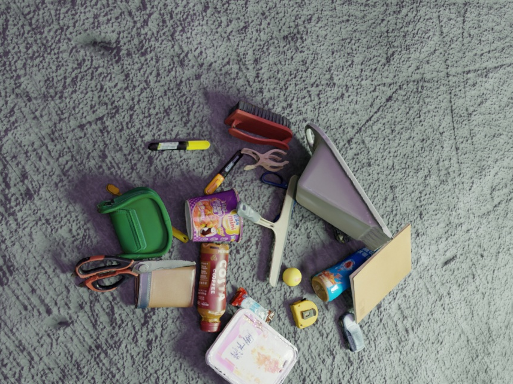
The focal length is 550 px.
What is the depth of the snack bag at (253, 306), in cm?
114.9
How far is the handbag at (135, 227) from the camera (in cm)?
102.6
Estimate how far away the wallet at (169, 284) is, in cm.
107.4
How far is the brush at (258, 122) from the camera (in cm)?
114.6
